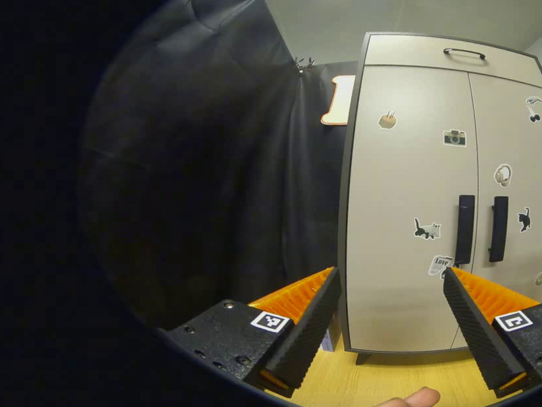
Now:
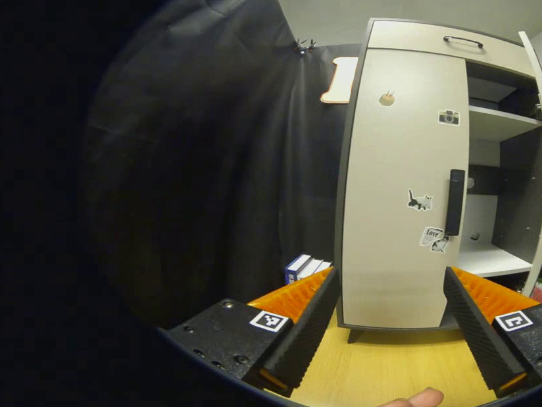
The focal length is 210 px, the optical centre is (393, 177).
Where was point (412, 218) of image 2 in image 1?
[420, 246]
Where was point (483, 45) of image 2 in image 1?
[485, 56]
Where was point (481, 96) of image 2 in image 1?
hidden
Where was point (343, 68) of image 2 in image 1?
[342, 88]
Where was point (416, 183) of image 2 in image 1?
[421, 209]
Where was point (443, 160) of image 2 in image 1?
[449, 184]
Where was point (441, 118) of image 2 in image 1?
[446, 139]
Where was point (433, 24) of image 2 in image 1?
[432, 36]
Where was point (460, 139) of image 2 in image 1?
[467, 161]
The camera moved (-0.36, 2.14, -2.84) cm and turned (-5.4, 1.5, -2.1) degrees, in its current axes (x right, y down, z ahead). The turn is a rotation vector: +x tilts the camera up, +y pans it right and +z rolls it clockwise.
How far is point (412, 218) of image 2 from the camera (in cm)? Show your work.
In image 1: (420, 246)
Lens distortion: too large to triangulate
Depth ≈ 41.8 cm
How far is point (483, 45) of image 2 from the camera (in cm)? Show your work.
In image 1: (485, 56)
Lens distortion: too large to triangulate
Depth ≈ 44.5 cm
